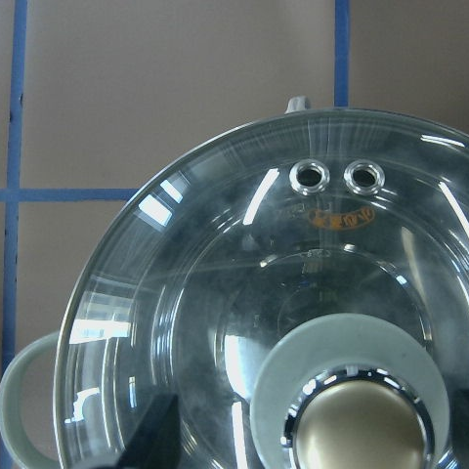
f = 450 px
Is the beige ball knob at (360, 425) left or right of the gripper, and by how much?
1.2cm right.
